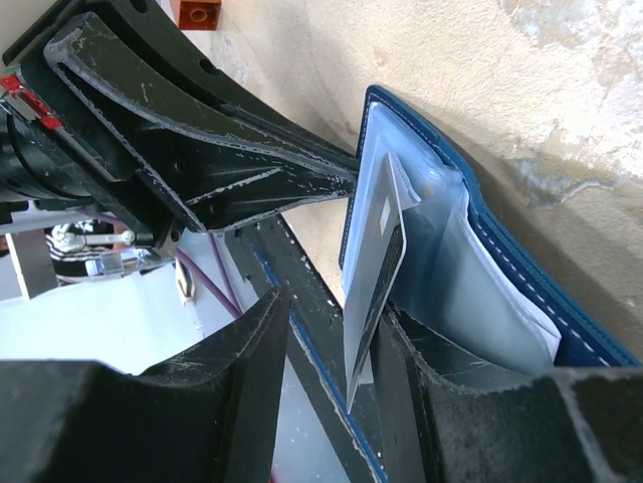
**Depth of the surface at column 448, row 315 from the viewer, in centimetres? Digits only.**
12.3

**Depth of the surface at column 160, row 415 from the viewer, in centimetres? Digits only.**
4.8

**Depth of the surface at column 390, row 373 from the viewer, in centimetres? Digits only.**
9.3

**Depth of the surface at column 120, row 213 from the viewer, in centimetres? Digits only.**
17.2

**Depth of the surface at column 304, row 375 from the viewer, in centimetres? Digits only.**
31.3

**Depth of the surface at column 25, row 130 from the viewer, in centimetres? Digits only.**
13.5

